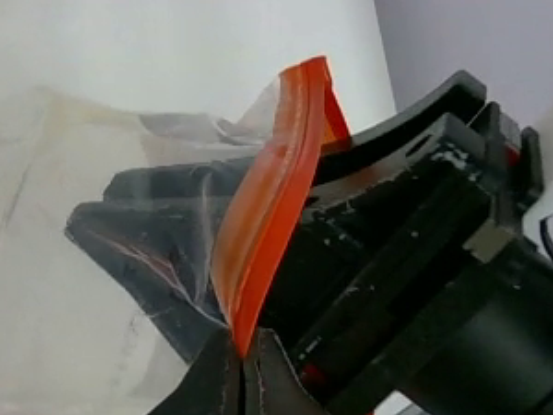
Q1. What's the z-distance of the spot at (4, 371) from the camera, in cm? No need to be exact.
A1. 33 centimeters

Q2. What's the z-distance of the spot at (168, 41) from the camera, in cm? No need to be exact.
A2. 49 centimeters

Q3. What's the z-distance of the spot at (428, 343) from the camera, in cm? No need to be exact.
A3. 18 centimeters

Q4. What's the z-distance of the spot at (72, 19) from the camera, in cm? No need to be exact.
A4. 43 centimeters

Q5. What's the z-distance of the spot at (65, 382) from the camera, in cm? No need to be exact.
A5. 33 centimeters

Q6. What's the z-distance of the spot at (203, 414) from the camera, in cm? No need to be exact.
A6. 9 centimeters

